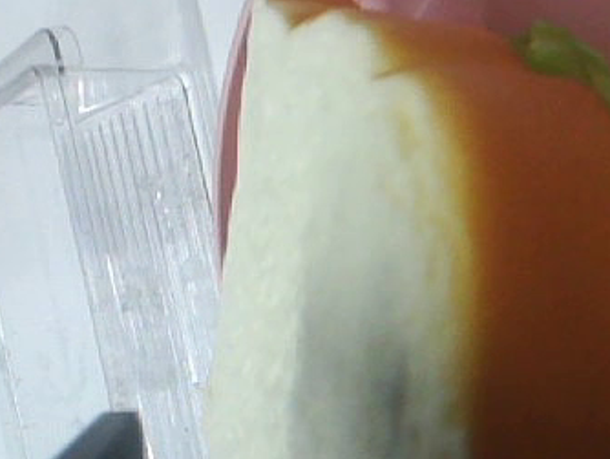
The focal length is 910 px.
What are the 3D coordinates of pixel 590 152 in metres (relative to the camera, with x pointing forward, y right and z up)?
(0.088, 0.028, 0.007)

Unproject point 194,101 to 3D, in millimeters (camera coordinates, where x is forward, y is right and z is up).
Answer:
(303, -37, 42)

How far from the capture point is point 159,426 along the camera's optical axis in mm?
371

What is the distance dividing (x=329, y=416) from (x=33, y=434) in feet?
1.025

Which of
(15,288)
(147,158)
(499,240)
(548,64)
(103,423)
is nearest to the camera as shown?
(499,240)

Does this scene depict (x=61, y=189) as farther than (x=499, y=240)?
Yes

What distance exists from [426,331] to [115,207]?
0.943ft

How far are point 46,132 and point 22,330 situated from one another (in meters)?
0.087

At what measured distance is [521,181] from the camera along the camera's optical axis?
8.4 centimetres

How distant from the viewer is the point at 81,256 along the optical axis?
39.8cm

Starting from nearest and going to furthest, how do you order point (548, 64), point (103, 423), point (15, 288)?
point (103, 423) → point (548, 64) → point (15, 288)

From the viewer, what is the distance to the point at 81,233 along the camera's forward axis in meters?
0.394

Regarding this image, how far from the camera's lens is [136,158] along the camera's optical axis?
0.342 meters

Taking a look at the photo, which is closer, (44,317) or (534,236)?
(534,236)

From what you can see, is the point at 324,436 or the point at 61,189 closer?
the point at 324,436

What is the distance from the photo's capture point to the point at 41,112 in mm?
405

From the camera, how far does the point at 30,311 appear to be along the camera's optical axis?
1.330ft

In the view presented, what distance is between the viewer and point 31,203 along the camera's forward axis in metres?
0.416

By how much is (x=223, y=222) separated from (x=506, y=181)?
16.3 cm

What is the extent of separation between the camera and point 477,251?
83 millimetres

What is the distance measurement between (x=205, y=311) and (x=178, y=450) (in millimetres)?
74

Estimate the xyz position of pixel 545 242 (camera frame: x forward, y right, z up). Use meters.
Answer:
(0.084, 0.022, -0.001)

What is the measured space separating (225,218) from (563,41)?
121 mm
